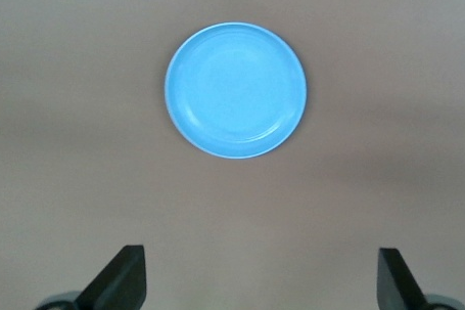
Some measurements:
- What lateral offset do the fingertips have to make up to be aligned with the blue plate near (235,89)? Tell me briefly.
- Best guess: 6.7 cm to the left.
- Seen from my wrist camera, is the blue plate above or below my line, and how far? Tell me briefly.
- Move 4.4 cm up.
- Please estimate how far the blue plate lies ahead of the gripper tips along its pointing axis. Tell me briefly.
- Approximately 42.5 cm.
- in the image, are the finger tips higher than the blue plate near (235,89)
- No.
